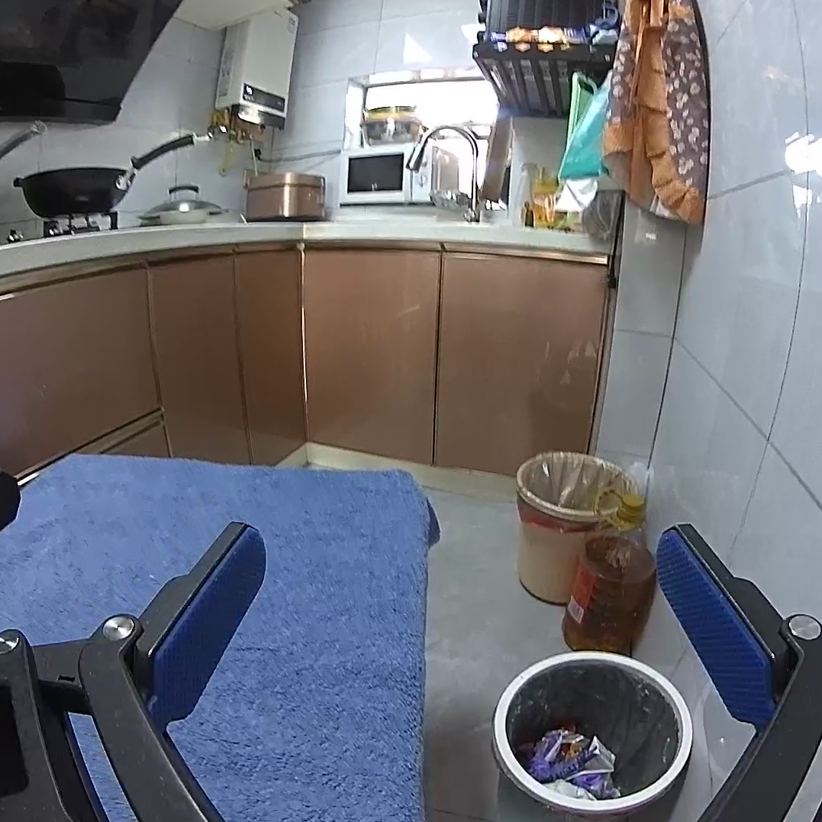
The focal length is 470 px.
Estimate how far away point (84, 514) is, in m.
0.436
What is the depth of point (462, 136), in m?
1.604
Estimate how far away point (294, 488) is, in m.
0.557
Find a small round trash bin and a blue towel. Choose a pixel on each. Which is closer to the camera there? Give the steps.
Small round trash bin: at (559, 488), depth ≈ 110.2 cm
Blue towel: at (301, 739), depth ≈ 24.3 cm
Comparison: 24.3 < 110.2
Closer: blue towel
